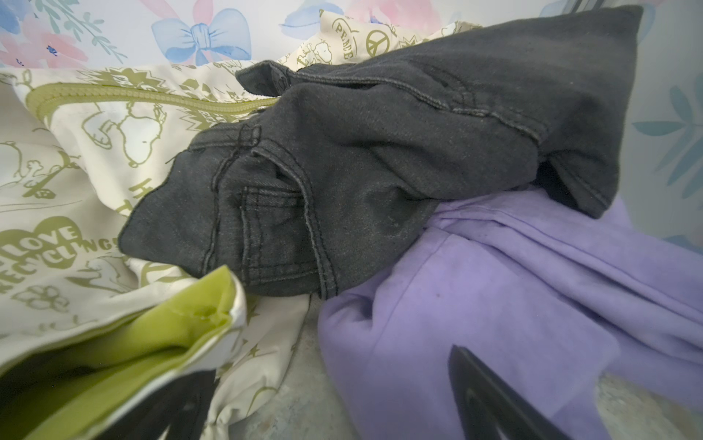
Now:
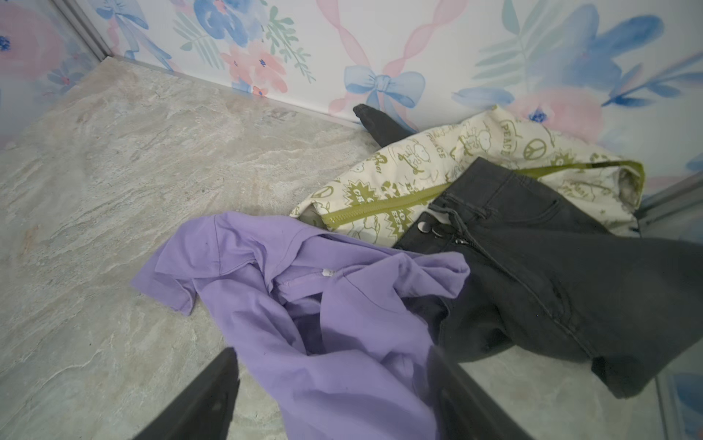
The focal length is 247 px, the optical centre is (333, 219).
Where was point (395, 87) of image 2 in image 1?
[219, 37]
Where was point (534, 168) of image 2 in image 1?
hidden
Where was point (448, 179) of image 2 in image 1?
hidden
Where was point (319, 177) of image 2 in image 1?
hidden
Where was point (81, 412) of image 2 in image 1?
out of view
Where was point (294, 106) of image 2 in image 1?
hidden
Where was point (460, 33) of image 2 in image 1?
out of view
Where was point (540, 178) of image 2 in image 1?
hidden
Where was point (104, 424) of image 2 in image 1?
out of view
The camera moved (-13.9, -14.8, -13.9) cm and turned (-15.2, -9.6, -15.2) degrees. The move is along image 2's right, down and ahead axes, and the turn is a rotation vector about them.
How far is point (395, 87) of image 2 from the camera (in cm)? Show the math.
Same point in image 1: (219, 37)
Lens distortion: small, but non-square pixels can throw off triangulation
Depth: about 43.3 cm
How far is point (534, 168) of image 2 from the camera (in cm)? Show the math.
Same point in image 1: hidden, so can't triangulate
Depth: about 37.3 cm
